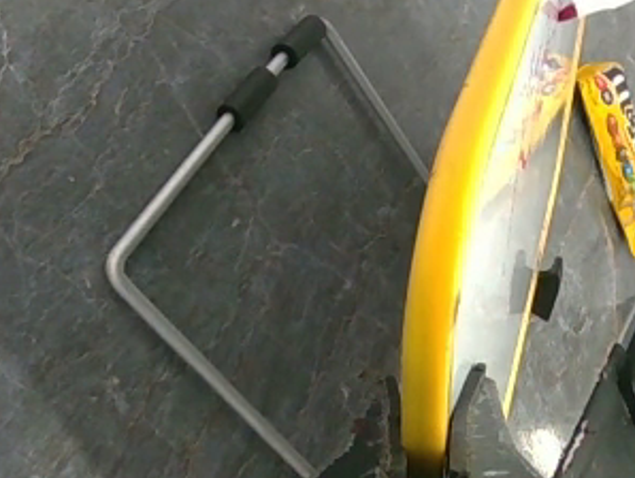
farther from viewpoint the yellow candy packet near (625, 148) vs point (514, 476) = yellow candy packet near (625, 148)
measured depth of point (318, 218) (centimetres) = 31.4
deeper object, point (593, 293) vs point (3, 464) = point (593, 293)
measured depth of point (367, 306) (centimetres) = 32.4
